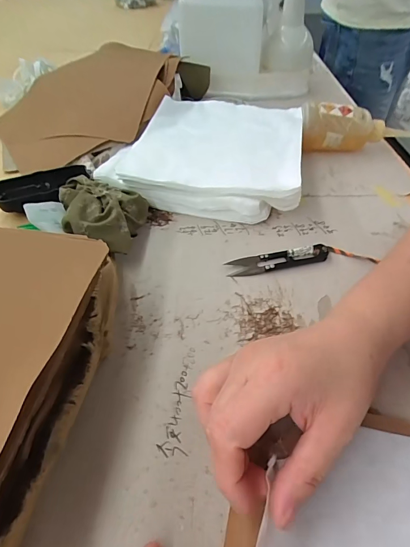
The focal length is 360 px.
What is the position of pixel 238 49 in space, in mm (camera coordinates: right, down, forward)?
(76, -505, 801)

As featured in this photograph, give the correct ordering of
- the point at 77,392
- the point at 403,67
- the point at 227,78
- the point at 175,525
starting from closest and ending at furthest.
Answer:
the point at 175,525 → the point at 77,392 → the point at 227,78 → the point at 403,67

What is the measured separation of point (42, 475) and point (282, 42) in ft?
2.510

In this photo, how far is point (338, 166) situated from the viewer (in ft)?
1.684

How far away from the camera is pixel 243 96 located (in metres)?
0.687

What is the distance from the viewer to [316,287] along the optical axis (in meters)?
0.339

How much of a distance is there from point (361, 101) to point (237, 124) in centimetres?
80.8

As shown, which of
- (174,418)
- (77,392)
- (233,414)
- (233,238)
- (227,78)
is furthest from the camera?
(227,78)

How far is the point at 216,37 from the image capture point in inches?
28.56

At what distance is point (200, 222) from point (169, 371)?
0.636ft

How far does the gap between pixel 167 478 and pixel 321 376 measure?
0.373ft

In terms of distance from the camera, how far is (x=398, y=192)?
44.8cm

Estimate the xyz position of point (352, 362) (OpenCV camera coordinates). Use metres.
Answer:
(0.084, 0.050, 0.202)

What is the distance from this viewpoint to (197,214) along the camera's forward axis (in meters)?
0.415

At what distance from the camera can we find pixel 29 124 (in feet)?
2.102

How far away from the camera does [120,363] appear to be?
27.4 centimetres

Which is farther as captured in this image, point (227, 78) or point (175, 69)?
point (227, 78)

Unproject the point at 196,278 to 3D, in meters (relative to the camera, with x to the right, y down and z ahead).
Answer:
(-0.008, 0.005, 0.343)

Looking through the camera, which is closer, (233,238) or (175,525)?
(175,525)

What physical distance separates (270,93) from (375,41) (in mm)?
556

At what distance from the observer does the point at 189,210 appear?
0.414 m

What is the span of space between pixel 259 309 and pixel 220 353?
0.188ft

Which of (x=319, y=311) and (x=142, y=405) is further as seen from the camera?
(x=319, y=311)
